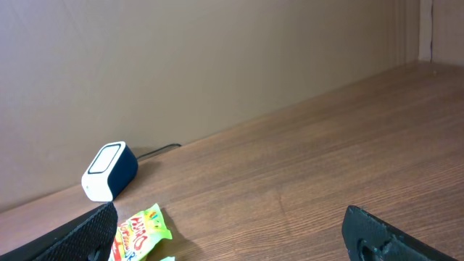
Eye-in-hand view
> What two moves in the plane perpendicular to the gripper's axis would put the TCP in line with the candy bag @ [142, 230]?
left 129 millimetres, then down 206 millimetres
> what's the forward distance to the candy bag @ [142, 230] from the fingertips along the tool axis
approximately 177 millimetres
